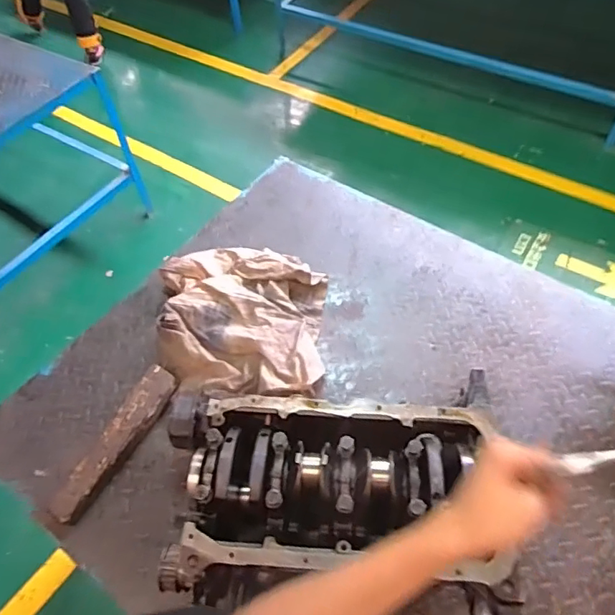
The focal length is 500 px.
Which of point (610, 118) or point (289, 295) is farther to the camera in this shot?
point (610, 118)

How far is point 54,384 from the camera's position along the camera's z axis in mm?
1080

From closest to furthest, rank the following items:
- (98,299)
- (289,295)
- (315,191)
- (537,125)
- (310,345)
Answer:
(310,345) → (289,295) → (315,191) → (98,299) → (537,125)

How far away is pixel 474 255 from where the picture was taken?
1206 millimetres

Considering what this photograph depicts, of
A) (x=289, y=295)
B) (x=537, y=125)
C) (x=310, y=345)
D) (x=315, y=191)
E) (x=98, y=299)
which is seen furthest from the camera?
(x=537, y=125)

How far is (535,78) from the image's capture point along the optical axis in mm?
2492

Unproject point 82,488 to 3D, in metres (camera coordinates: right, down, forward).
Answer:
(-0.408, 0.328, 0.904)

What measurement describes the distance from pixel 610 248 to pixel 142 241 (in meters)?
1.96

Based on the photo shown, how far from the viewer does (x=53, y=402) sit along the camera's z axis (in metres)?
1.07

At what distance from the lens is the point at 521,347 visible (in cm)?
105.7

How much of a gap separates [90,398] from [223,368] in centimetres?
31.3

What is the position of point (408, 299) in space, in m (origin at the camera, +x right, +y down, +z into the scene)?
(0.232, -0.017, 1.149)

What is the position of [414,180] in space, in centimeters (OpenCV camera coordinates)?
(48.1, -56.8, 223.6)

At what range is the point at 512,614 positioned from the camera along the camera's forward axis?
57.8cm

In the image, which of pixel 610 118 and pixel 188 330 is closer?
pixel 188 330

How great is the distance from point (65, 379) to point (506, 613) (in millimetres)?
932

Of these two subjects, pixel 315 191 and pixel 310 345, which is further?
pixel 315 191

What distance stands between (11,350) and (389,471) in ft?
5.90

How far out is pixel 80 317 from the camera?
2.10m

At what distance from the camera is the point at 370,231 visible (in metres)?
1.26

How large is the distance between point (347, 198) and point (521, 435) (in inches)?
28.19

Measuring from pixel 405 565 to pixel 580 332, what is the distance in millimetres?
804

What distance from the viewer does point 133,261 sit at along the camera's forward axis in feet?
7.14
